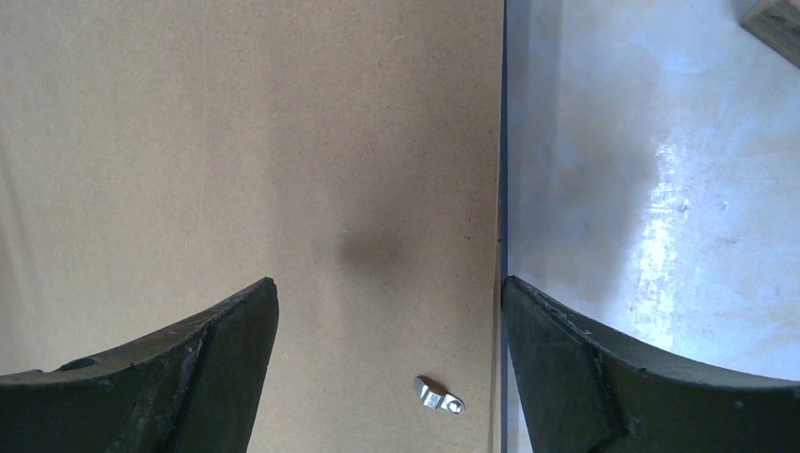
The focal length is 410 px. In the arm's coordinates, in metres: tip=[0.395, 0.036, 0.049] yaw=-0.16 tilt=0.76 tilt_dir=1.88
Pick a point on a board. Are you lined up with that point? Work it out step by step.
Board: at (246, 142)
Where the gripper would land if it went straight down: (409, 270)
Error right in the image ≈ -0.083 m
Error up in the image ≈ 0.050 m
Image right, in the arm's axes = (cos(yaw), sin(yaw)) = (cos(-0.16), sin(-0.16)) = (0.987, -0.159)
Image up, in the arm's axes = (-sin(yaw), cos(yaw)) = (0.159, 0.987)
Move = error right × image right + error up × image up = -0.083 × (0.987, -0.159) + 0.050 × (0.159, 0.987) = (-0.074, 0.063) m
Target = tip + move = (0.395, 0.036) + (-0.074, 0.063) = (0.321, 0.099) m
Length of the move = √((-0.074)² + 0.063²) = 0.097 m
Lined up (within 0.02 m)? 0.097 ≥ 0.02, so no
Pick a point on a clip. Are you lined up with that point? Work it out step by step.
Clip: at (439, 394)
Where the gripper would land if it went straight down: (409, 270)
Error right in the image ≈ 0.016 m
Error up in the image ≈ -0.052 m
Image right, in the arm's axes = (cos(yaw), sin(yaw)) = (cos(-0.16), sin(-0.16)) = (0.987, -0.159)
Image up, in the arm's axes = (-sin(yaw), cos(yaw)) = (0.159, 0.987)
Move = error right × image right + error up × image up = 0.016 × (0.987, -0.159) + (-0.052) × (0.159, 0.987) = (0.008, -0.054) m
Target = tip + move = (0.395, 0.036) + (0.008, -0.054) = (0.403, -0.018) m
Length of the move = √(0.008² + (-0.054)²) = 0.055 m
Lined up (within 0.02 m)? 0.055 ≥ 0.02, so no
